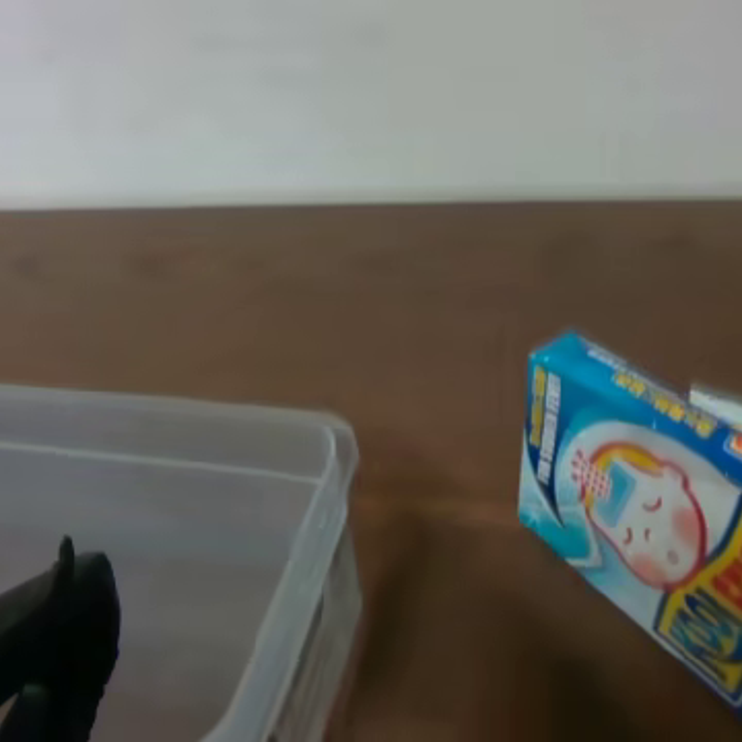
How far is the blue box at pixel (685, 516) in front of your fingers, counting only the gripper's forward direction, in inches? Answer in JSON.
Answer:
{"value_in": 4.7}
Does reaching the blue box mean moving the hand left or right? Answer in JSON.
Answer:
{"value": "right"}
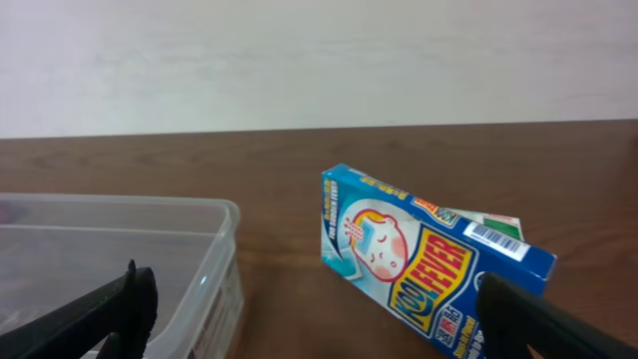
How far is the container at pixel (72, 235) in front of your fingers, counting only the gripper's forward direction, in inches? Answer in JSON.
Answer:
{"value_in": 6.0}
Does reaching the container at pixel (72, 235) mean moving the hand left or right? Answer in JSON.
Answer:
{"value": "left"}
